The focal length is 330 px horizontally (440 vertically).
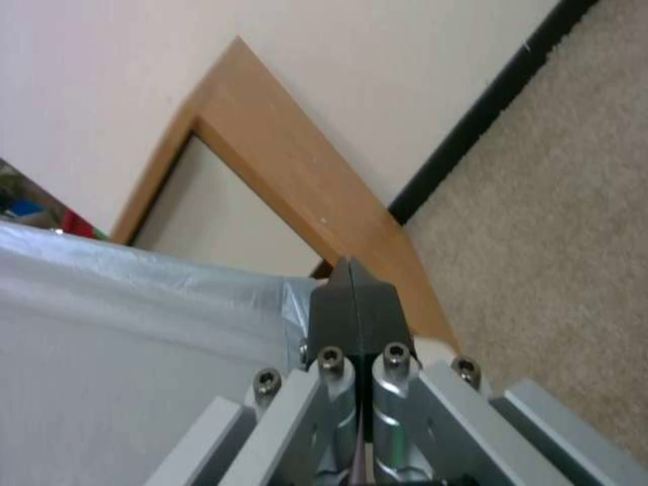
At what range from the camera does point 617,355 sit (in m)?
0.372

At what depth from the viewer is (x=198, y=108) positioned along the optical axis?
271mm

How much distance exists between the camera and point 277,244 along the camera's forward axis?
1.085ft

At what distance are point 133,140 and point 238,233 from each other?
0.430 metres

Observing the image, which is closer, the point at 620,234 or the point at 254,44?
the point at 620,234

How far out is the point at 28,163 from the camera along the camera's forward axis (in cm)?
61.4

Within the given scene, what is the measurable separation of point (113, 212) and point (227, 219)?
0.495 metres

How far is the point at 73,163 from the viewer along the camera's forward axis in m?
0.623

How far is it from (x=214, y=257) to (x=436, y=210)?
0.528 meters

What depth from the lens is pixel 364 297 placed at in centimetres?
12.2

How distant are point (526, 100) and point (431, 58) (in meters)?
0.212

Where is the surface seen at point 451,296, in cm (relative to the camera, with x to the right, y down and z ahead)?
(22.4, 7.0, 58.2)

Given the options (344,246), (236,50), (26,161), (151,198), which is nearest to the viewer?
(151,198)

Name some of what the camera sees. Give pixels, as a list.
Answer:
- bag [136, 325]

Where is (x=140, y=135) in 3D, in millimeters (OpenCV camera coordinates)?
(-345, -153, 617)

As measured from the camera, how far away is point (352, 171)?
651mm

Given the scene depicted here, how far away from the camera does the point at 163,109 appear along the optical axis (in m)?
0.604

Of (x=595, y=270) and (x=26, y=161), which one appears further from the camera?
(x=26, y=161)
